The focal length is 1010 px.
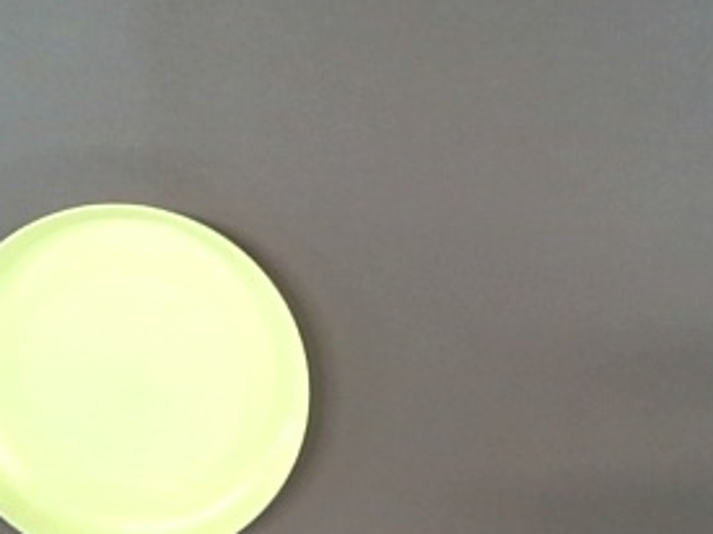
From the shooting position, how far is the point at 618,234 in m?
0.506

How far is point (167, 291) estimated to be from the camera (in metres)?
0.508

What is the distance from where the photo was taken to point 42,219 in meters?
0.492

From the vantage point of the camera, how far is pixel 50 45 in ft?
1.645

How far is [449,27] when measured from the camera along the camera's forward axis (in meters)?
0.498

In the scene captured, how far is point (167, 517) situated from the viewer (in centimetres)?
51.5

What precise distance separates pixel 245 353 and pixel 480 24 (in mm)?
200

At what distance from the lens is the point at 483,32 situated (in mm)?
498

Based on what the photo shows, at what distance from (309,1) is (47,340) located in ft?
0.700

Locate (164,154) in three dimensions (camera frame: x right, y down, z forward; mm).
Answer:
(-95, -55, 505)

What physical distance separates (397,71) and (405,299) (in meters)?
0.112

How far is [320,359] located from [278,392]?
2.7 cm

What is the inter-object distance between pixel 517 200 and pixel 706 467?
172mm

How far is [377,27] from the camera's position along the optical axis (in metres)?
0.499

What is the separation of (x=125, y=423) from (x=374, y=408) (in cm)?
12.8

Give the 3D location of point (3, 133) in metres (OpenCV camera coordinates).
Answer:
(-0.174, -0.065, 0.506)

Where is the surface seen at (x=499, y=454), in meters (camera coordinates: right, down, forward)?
(0.074, 0.098, 0.516)

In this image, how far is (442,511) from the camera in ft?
1.704
